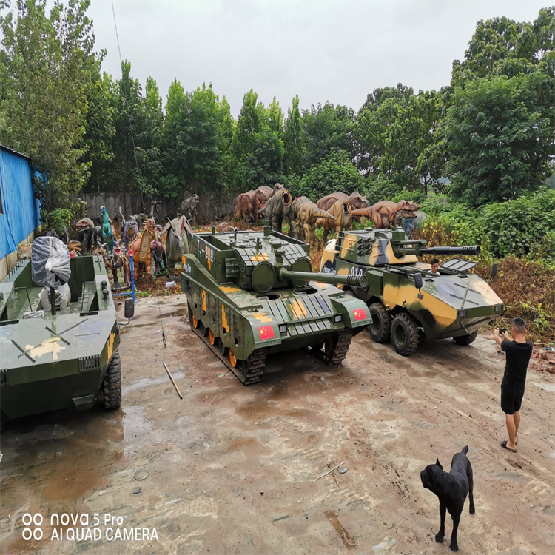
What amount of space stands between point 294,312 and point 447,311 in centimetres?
262

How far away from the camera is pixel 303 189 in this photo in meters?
25.6

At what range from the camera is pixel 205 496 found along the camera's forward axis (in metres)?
4.17

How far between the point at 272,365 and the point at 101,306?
316 centimetres

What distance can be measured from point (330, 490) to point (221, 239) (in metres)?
5.24

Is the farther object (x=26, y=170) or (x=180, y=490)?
(x=26, y=170)

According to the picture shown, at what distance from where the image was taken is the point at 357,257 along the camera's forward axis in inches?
356

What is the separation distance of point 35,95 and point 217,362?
1180cm

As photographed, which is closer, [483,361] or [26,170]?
[483,361]

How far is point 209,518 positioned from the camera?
3881mm

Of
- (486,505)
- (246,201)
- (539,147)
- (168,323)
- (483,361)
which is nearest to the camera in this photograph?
(486,505)

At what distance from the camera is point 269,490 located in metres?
4.26

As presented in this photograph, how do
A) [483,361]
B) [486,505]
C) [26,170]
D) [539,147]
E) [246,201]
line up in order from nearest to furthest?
[486,505] → [483,361] → [26,170] → [539,147] → [246,201]

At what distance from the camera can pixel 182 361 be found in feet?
24.9

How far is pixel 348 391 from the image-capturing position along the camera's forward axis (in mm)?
6395

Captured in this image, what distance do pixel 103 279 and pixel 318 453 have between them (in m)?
3.96

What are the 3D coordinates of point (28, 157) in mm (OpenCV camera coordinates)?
(-7695, -3716, 12906)

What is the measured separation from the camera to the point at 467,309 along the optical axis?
6.94 meters

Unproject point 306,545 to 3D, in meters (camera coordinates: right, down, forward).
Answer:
(0.25, 2.31, 3.60)

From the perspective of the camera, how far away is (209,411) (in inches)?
228

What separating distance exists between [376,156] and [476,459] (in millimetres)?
26752

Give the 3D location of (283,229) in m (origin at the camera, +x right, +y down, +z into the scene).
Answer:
(0.27, -2.30, 20.14)

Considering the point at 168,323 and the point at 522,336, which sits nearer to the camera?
the point at 522,336
